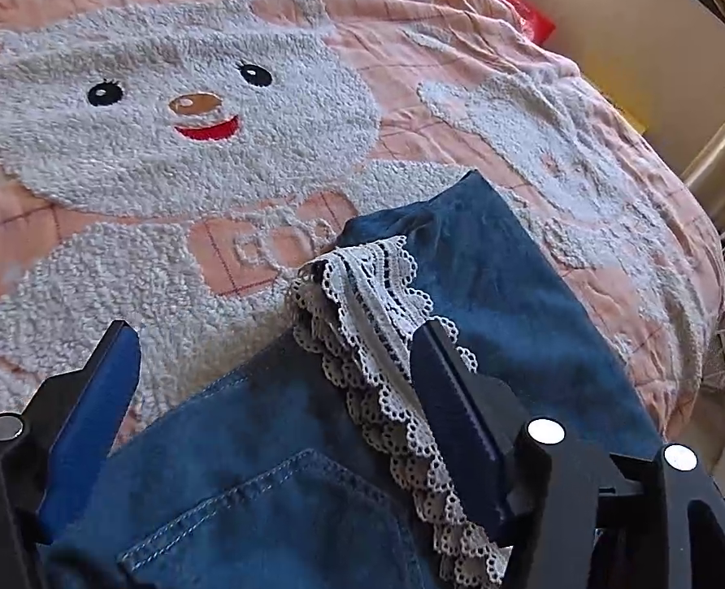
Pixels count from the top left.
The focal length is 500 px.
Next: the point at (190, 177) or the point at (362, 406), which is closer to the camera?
That would be the point at (362, 406).
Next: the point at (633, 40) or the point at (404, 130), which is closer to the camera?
That would be the point at (404, 130).
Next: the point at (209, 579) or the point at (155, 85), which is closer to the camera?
That would be the point at (209, 579).
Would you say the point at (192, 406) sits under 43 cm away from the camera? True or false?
true
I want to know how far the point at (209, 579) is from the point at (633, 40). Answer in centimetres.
Looks like 183.9 cm.
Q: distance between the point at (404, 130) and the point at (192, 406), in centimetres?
27.0 cm or so.
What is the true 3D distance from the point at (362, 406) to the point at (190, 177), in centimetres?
Straight line: 15.9 cm.
